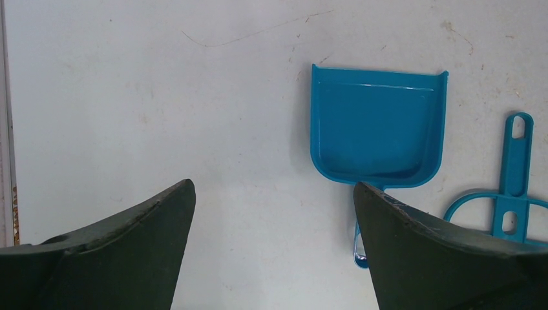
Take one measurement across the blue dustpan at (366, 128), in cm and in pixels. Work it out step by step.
Real size ≈ 12.1 cm
Edges: (311, 126), (443, 132)
Size in pixels = sqrt((443 - 311)^2 + (132 - 126)^2) = 132 px
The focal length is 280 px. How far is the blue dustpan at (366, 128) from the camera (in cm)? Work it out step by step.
Distance = focal length * real size / size in pixels = 280 * 12.1 / 132 = 25.7 cm
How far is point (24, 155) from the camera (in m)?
0.329
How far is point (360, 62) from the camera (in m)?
0.278
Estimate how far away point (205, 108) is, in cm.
29.9
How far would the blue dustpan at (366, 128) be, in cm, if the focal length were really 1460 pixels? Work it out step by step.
Distance = focal length * real size / size in pixels = 1460 * 12.1 / 132 = 133.8 cm
